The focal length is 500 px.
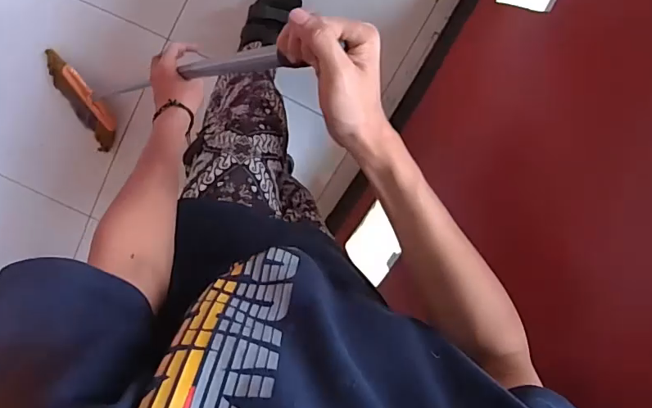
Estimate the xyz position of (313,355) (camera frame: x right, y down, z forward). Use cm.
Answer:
(-0.6, 9.8, 31.6)

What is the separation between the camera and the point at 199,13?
4.007ft

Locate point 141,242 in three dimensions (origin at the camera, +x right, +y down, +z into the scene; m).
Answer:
(-0.164, 0.035, 0.428)

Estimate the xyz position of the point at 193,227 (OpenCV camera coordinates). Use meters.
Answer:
(-0.152, 0.028, 0.566)

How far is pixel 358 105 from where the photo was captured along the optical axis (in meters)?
0.360

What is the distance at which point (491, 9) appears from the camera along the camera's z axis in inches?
48.42

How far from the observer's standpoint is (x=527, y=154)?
1.236 metres

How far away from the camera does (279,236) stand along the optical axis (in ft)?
2.008

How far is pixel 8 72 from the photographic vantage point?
1.184 m

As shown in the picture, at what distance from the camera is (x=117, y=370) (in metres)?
0.237

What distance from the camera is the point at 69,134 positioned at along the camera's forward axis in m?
1.283

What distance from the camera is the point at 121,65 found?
49.12 inches
